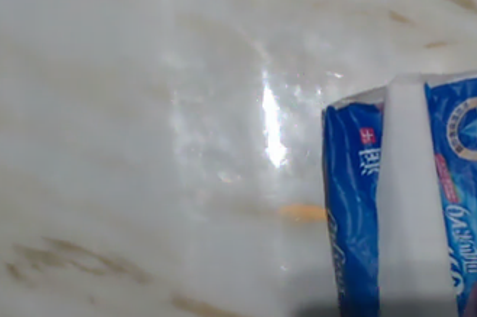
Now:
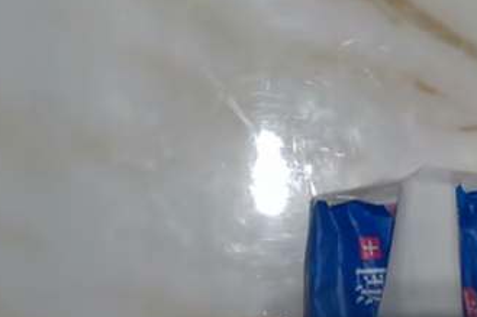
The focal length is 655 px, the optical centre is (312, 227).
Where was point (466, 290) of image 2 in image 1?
[437, 156]
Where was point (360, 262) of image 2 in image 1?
[361, 146]
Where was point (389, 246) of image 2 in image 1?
[381, 133]
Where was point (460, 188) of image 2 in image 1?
[426, 85]
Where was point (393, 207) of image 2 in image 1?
[381, 105]
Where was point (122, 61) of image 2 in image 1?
[171, 23]
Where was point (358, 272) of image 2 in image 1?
[361, 153]
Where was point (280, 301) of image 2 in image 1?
[307, 188]
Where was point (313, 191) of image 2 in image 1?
[323, 105]
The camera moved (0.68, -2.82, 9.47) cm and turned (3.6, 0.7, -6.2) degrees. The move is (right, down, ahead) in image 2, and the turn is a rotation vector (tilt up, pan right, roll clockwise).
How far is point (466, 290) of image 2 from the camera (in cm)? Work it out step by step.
Match in image 1: (437, 156)
Lens distortion: small
Corrected for the turn = (437, 156) rotated by (-3.6, -0.7, 6.2) degrees = (433, 211)
Shift in y = 211 − 290 = -79 px
Pixels from centre = 211 − 227 = -16 px
Depth = (focal length × move down − pixels from centre × move ahead) / shift = (655 × (-2.82) − (-16) × 9.47) / (-79) = (-1847.1 − (-151.52)) / (-79) = -1695.58 / (-79) = 21.5 cm
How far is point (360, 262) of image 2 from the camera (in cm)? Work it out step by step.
Match in image 1: (361, 146)
Lens distortion: small
Corrected for the turn = (361, 146) rotated by (-3.6, -0.7, 6.2) degrees = (359, 193)
Shift in y = 193 − 262 = -69 px
Pixels from centre = 193 − 227 = -34 px
Depth = (focal length × move down − pixels from centre × move ahead) / shift = (655 × (-2.82) − (-34) × 9.47) / (-69) = (-1847.1 − (-321.98)) / (-69) = -1525.12 / (-69) = 22.1 cm
